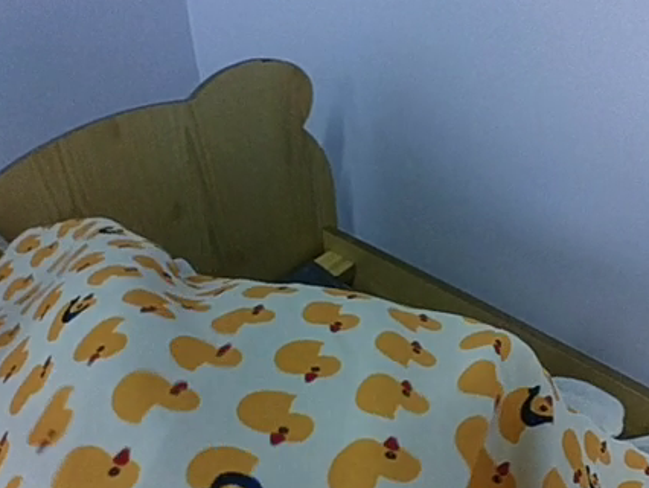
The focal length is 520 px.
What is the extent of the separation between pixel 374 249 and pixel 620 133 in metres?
0.230

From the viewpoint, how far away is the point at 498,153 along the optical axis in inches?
13.26

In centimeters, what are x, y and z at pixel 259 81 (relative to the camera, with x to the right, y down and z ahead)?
(-4.5, -11.2, 35.0)

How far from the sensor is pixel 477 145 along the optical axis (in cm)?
34.7

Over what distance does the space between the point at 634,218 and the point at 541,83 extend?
0.328 ft

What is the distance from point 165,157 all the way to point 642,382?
0.366 metres

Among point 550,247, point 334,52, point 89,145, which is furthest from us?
point 334,52

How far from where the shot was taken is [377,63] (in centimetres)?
37.3

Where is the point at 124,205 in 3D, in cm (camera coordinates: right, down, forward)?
(-12.2, -2.5, 30.4)

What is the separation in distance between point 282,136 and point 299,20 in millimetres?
108

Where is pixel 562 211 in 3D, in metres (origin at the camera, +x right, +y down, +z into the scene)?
(0.156, -0.024, 0.320)

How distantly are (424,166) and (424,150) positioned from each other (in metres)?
0.014

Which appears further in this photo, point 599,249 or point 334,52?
point 334,52

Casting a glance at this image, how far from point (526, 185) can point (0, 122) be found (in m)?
0.457

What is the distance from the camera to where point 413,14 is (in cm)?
32.5

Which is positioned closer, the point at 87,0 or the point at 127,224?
the point at 127,224

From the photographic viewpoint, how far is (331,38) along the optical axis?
1.289ft

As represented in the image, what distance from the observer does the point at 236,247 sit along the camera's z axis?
0.387m

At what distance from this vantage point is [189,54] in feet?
1.779

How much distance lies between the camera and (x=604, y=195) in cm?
29.0

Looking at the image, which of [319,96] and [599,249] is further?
[319,96]

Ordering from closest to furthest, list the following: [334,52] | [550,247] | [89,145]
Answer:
[89,145] → [550,247] → [334,52]

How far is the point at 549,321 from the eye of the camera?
1.220 feet
